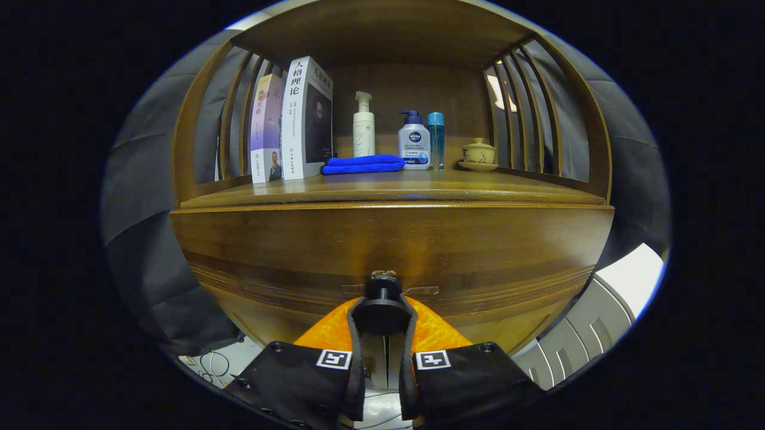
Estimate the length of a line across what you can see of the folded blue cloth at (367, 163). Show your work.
Real size ~ 13.4 cm
Edges: (323, 166), (405, 162)
Apparent size = sqrt((405 - 323)**2 + (166 - 162)**2) = 82 px
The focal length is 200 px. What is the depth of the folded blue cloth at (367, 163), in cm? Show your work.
Distance from the camera = focal length * real size / apparent size = 200 * 13.4 / 82 = 32.7 cm
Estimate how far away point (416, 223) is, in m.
0.131
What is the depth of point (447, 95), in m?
0.382
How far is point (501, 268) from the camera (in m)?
0.139
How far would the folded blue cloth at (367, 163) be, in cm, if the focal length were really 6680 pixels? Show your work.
Distance from the camera = focal length * real size / apparent size = 6680 * 13.4 / 82 = 1091.6 cm
